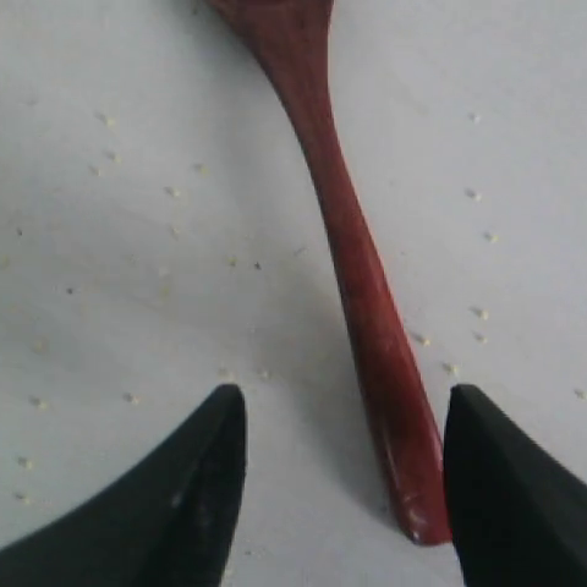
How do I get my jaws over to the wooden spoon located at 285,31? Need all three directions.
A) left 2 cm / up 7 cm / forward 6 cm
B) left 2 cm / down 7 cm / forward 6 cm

A

